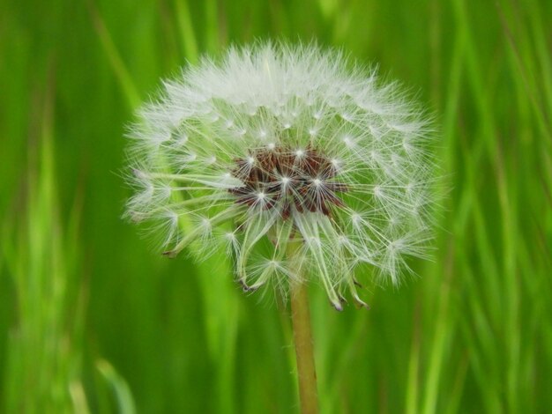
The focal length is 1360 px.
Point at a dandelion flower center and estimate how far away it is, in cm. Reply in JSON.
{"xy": [287, 181], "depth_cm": 18.4}
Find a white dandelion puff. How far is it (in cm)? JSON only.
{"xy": [286, 167], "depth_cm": 18.6}
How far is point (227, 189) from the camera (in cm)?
18.9
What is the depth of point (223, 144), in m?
0.200
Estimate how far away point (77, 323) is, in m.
0.251
